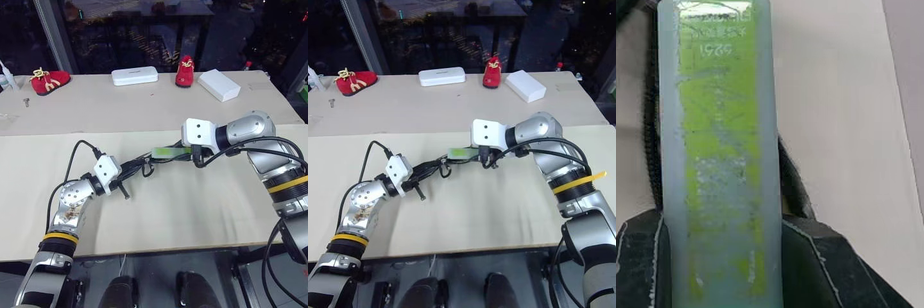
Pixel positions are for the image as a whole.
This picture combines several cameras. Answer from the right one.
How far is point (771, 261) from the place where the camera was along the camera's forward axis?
0.090m

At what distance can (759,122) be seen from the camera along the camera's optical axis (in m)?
0.094

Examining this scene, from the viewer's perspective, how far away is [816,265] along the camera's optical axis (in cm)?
7.5

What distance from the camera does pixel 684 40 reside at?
95mm

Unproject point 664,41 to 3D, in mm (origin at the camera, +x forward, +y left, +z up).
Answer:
(96, 23, 24)

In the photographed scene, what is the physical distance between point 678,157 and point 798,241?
1.13 inches

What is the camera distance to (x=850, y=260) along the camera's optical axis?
0.251 ft

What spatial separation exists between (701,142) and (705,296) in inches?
1.20

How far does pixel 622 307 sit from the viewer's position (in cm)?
6.0

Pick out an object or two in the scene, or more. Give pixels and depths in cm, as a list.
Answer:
- light-green highlighter (719,130): 9.2 cm

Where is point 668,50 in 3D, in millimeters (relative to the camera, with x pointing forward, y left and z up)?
(95, 21, 22)

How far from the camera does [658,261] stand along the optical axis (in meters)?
0.071

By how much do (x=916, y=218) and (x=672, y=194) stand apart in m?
0.236

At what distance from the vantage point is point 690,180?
3.52 inches
